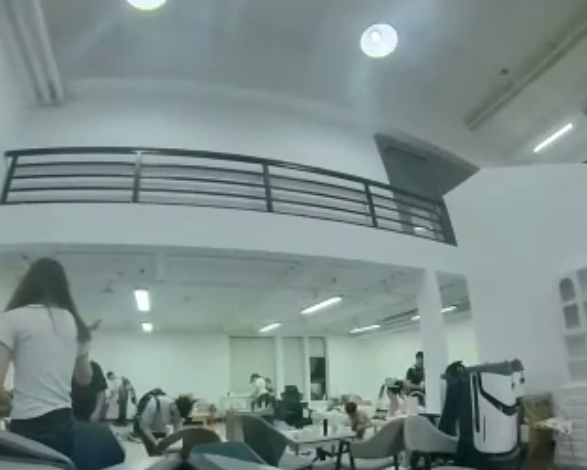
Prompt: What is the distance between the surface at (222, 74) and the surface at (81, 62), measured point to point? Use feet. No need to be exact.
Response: Approximately 8 feet

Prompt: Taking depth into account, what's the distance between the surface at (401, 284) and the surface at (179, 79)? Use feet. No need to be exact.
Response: Approximately 18 feet

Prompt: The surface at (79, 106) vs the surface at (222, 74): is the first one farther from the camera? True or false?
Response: False

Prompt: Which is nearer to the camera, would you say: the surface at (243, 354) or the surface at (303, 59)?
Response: The surface at (303, 59)

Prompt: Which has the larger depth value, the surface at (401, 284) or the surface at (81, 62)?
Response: The surface at (401, 284)

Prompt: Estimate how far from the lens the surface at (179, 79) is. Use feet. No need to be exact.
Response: Approximately 14 feet

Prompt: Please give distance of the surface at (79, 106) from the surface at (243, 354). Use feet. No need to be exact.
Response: Approximately 22 feet

